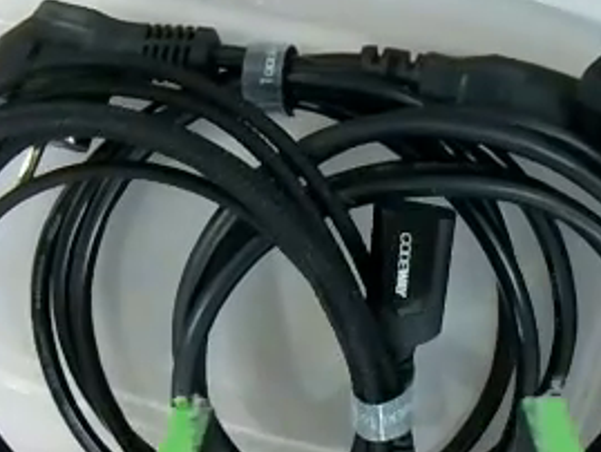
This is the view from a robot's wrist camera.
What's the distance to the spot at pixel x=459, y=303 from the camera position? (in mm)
240 millimetres
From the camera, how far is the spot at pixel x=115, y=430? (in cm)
24.5 centimetres
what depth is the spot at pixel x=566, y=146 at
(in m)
0.189 metres
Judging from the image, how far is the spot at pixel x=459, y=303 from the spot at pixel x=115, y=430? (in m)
0.114 metres
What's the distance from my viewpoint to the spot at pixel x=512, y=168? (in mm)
195 millimetres
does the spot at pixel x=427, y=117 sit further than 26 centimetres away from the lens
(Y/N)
N
